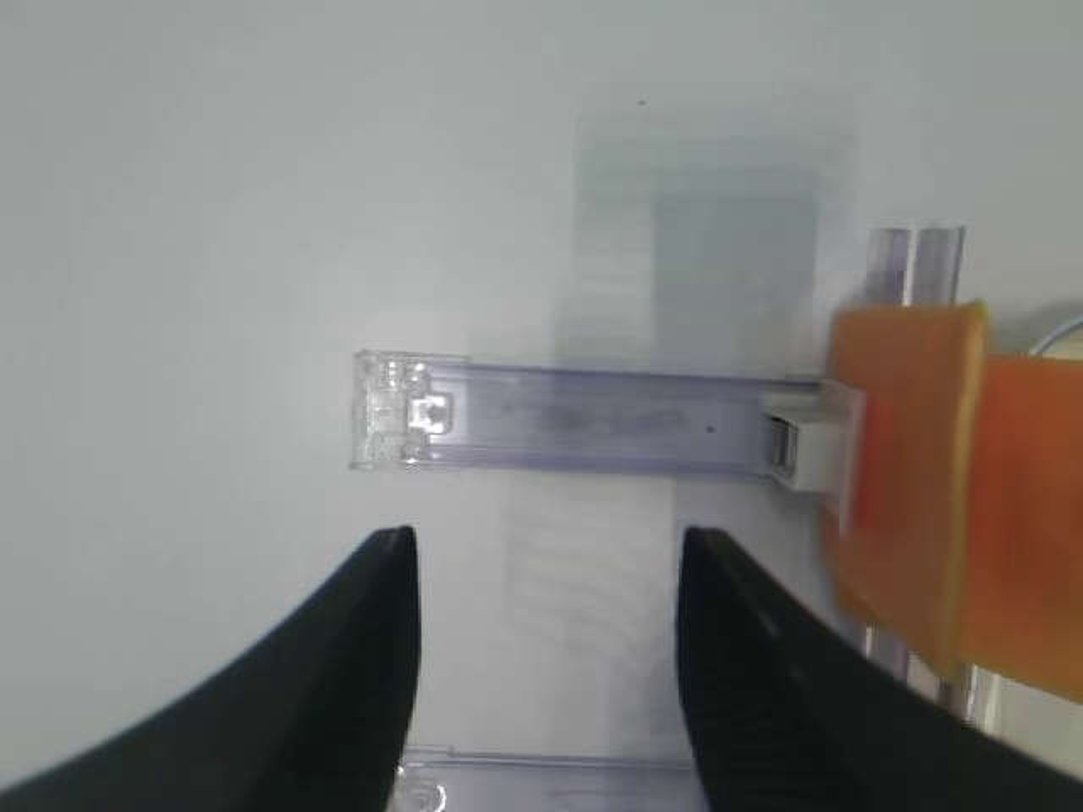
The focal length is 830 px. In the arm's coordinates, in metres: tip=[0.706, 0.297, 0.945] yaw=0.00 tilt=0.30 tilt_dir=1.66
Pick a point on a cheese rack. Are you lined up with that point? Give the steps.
Cheese rack: at (576, 416)
Going straight down, the gripper lands at: (556, 415)
Error right in the image: about 0.007 m
Error up in the image: about -0.001 m
Image right, in the arm's axes = (cos(yaw), sin(yaw)) = (cos(0.00), sin(0.00)) = (1.000, 0.000)
Image up, in the arm's axes = (-sin(yaw), cos(yaw)) = (0.000, 1.000)
Move = error right * image right + error up * image up = 0.007 * (1.000, 0.000) + (-0.001) * (0.000, 1.000) = (0.007, -0.001) m
Goal = tip + move = (0.706, 0.297) + (0.007, -0.001) = (0.713, 0.296) m
Distance to move = sqrt(0.007^2 + (-0.001)^2) = 0.007 m
Lined up (within 0.02 m)? 0.007 < 0.02, so yes
